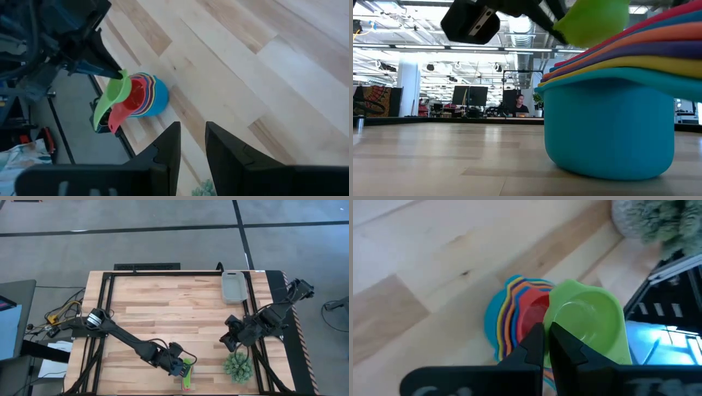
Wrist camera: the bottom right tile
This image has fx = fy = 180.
Checking: how far is pixel 604,326 from the green cup located at 587,322? Answer in a sentence. The distance is about 1.1 cm.
Checking: how far is pixel 392,283 from pixel 581,303? Answer in a sentence. The distance is about 15.9 cm.
Checking: how far is pixel 436,256 from pixel 616,348? Answer in a sentence. The distance is about 17.3 cm.
Checking: how far is pixel 472,265 from pixel 372,356? Answer in a sentence. The distance is about 11.7 cm.
What's the range from the camera to the green cup located at 587,322? Tell me briefly. 12.5 cm, roughly.
